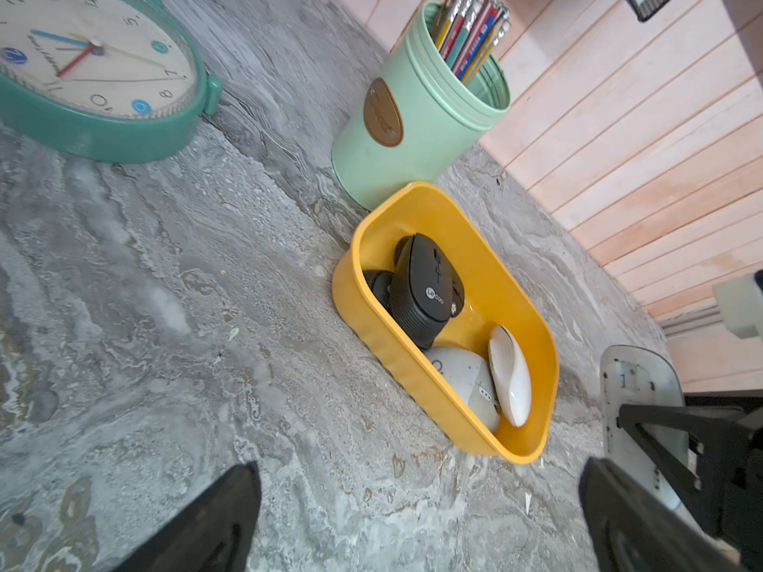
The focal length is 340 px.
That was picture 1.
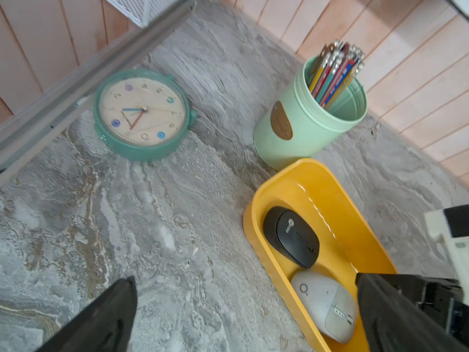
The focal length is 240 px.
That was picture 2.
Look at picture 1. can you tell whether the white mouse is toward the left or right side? Right.
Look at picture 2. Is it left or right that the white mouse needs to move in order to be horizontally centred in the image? Left.
